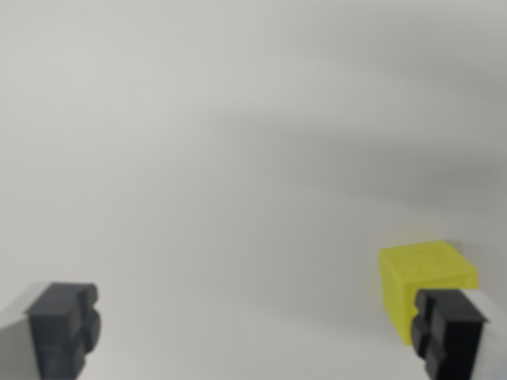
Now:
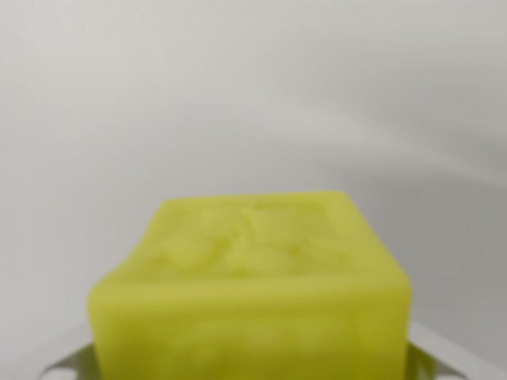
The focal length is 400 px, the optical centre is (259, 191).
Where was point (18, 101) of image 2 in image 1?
[253, 240]
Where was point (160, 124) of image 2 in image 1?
[347, 242]
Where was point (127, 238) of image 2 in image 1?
[325, 319]
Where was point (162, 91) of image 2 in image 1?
[348, 221]
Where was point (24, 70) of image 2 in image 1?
[258, 221]
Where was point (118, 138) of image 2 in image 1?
[318, 254]
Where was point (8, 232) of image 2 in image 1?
[243, 324]
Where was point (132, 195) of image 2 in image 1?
[328, 289]
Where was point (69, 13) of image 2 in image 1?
[287, 183]
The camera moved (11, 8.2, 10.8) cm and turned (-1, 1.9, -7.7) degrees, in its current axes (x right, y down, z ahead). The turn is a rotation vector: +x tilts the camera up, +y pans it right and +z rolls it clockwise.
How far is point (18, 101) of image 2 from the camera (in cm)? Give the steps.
Same point in image 1: (253, 240)
Lens distortion: small
Corrected for the turn = (253, 240) rotated by (1, -1.9, 7.7) degrees = (234, 231)
Disparity in x = 234 − 18 = 216 px
Pixels from centre = 234 − 259 = -25 px
Depth = (focal length × move right − pixels from centre × move ahead) / disparity = (400 × 11 − (-25) × 10.8) / 216 = (4400 − (-270)) / 216 = 4670 / 216 = 21.6 cm
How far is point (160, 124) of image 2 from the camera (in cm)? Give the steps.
Same point in image 1: (347, 242)
Lens distortion: small
Corrected for the turn = (347, 242) rotated by (1, -1.9, 7.7) degrees = (326, 245)
Disparity in x = 326 − 160 = 166 px
Pixels from centre = 326 − 259 = 67 px
Depth = (focal length × move right − pixels from centre × move ahead) / disparity = (400 × 11 − 67 × 10.8) / 166 = (4400 − 723.6) / 166 = 3676.4 / 166 = 22.1 cm
